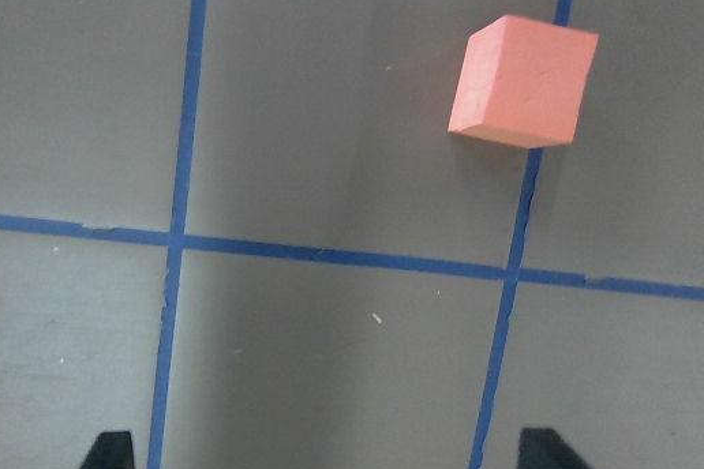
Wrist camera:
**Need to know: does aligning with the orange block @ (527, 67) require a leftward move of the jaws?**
no

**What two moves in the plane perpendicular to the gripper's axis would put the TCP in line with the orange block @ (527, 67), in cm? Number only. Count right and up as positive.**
[12.9, 12.0]

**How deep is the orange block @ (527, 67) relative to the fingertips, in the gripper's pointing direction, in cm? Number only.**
24.8

